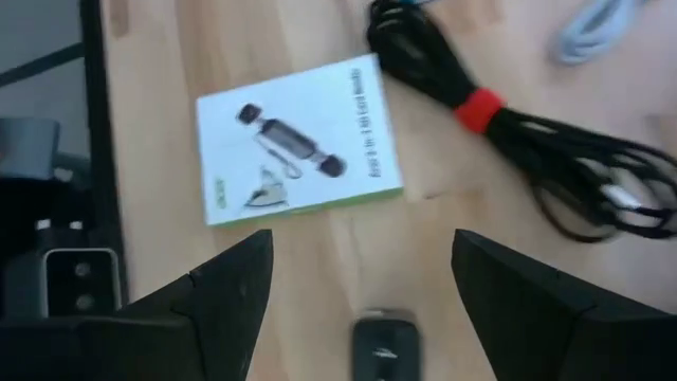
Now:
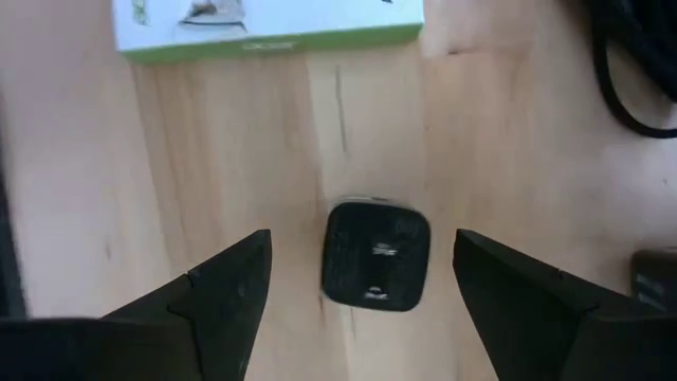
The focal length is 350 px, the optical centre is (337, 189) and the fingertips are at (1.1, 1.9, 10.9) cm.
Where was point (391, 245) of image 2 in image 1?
[394, 352]
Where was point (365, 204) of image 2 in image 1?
[375, 321]
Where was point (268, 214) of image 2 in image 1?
[311, 327]
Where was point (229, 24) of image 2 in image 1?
[276, 203]
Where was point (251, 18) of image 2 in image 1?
[290, 195]
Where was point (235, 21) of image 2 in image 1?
[280, 200]
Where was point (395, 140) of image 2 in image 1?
[396, 263]
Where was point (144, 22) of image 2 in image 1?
[223, 206]
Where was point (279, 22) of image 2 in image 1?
[308, 196]
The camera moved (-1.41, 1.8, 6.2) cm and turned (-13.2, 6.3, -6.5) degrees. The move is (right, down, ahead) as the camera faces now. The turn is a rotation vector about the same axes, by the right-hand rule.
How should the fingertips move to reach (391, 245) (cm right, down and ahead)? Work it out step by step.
Match in image 1: (394, 352)
Lens distortion: small
With the camera's turn undone = (394, 352) rotated by (13.2, -6.3, 6.5) degrees = (339, 264)
Parallax in x = 339 - 391 = -52 px
Pixels from centre = 339 - 337 = 2 px
Depth = (focal length * move right - pixels from centre * move ahead) / parallax = (350 * (-1.41) - 2 * 6.2) / (-52) = (-493.5 - 12.4) / (-52) = -505.9 / (-52) = 9.7 cm
Right of the camera = (x - centre x) * depth / focal length = (391 - 337) * 9.7 / 350 = 1.5 cm
Down from the camera = (y - centre y) * depth / focal length = (245 - 189) * 9.7 / 350 = 1.6 cm
Offset = (right, down, depth) - fingertips = (1.5, 1.6, 9.7) - (1.1, 1.9, 10.9) = (0.4, -0.3, -1.2) cm
Between the fingers? yes
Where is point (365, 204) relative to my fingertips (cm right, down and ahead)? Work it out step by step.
Match in image 1: (375, 321)
Lens distortion: small
With the camera's turn undone = (375, 321) rotated by (13.2, -6.3, 6.5) degrees = (325, 236)
Parallax in x = 325 - 365 = -40 px
Pixels from centre = 325 - 337 = -12 px
Depth = (focal length * move right - pixels from centre * move ahead) / parallax = (350 * (-1.41) - (-12) * 6.2) / (-40) = (-493.5 - (-74.4)) / (-40) = -419.1 / (-40) = 10.5 cm
Right of the camera = (x - centre x) * depth / focal length = (365 - 337) * 10.5 / 350 = 0.8 cm
Down from the camera = (y - centre y) * depth / focal length = (204 - 189) * 10.5 / 350 = 0.5 cm
Offset = (right, down, depth) - fingertips = (0.8, 0.5, 10.5) - (1.1, 1.9, 10.9) = (-0.3, -1.4, -0.4) cm
Between the fingers? maybe
